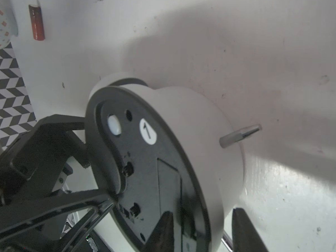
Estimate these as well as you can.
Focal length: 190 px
In this image, is the battery at pixel (36,22) less than 20cm from the tips of the fingers? Reply YES or NO.
NO

In this image, is the compartment cover at pixel (169,191) less than 3.1cm from the tips of the fingers? Reply YES or NO.
YES

